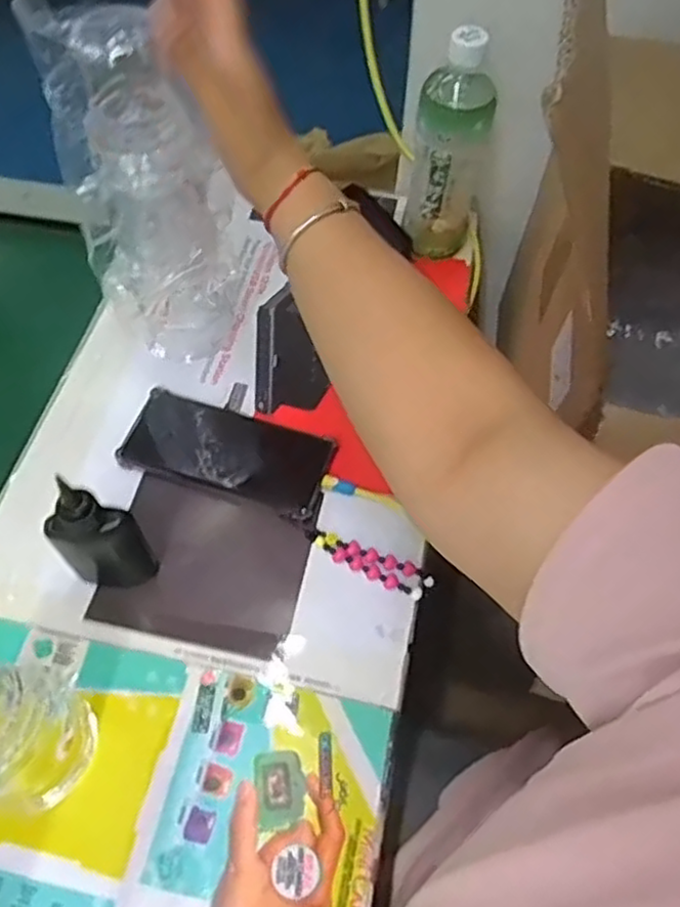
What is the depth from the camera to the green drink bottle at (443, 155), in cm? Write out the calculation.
Edges: (470, 23), (434, 258)
Actual size parallel to the image plane ~ 20.9 cm
Apparent size = sqrt((470 - 434)**2 + (258 - 23)**2) = 238 px
Focal length ~ 700 px
Distance = focal length * actual size / apparent size = 700 * 20.9 / 238 = 61.5 cm
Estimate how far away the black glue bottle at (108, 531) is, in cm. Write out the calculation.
Edges: (47, 517), (156, 573)
Actual size parallel to the image plane ~ 8.2 cm
Apparent size = sqrt((156 - 47)**2 + (573 - 517)**2) = 123 px
Distance = focal length * actual size / apparent size = 700 * 8.2 / 123 = 46.7 cm
